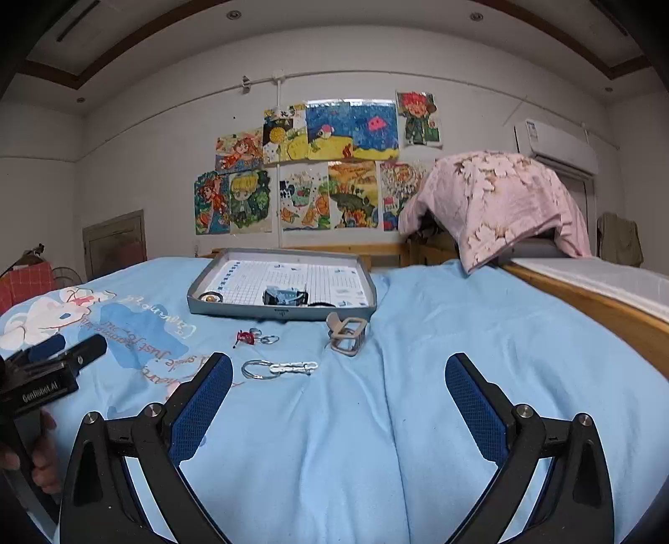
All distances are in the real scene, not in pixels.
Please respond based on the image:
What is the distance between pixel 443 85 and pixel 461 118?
0.244 meters

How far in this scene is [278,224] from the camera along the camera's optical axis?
4.389 feet

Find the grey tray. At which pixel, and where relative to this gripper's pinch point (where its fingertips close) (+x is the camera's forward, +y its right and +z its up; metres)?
(234,312), offset (0.286, -0.176, -0.014)

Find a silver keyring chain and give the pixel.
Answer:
(278, 369)

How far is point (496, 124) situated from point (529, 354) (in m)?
1.616

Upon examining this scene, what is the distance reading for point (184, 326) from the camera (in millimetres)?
373

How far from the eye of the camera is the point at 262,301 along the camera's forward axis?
47.6cm

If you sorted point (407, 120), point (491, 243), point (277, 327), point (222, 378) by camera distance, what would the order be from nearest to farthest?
point (222, 378), point (277, 327), point (491, 243), point (407, 120)

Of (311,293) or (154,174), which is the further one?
(154,174)

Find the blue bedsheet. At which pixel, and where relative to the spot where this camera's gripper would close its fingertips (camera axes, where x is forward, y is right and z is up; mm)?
(418, 335), offset (175, 100, -29)

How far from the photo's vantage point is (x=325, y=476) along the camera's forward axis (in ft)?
0.460

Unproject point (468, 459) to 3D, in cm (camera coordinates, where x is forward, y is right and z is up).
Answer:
(13.4, 9.4, -12.6)

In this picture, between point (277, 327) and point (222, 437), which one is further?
point (277, 327)

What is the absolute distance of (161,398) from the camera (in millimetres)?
194

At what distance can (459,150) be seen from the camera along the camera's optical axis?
1.203 meters

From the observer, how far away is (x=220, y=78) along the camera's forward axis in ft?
3.740

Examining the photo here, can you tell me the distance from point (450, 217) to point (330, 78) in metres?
1.164

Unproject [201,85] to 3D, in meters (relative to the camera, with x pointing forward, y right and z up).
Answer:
(1.149, -0.894, 1.296)

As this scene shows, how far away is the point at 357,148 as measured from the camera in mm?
1234

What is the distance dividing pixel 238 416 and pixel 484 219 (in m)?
0.600
